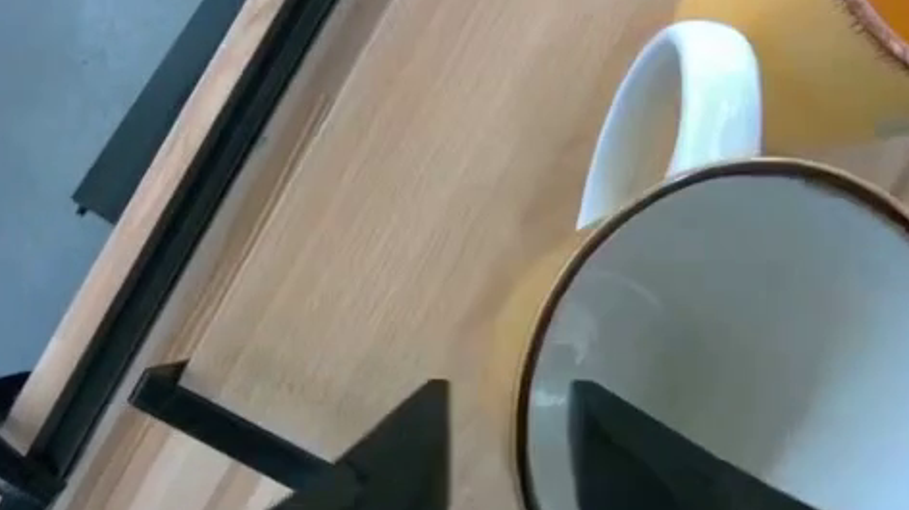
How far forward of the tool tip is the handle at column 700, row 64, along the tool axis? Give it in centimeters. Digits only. 3.4
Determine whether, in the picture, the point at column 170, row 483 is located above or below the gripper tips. below
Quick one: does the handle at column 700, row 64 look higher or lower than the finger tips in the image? higher
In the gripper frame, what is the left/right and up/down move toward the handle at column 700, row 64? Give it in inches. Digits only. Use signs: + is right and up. (+1.4, +2.3)
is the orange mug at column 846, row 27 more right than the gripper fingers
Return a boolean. true
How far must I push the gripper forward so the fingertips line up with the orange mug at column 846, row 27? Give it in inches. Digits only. 1.8
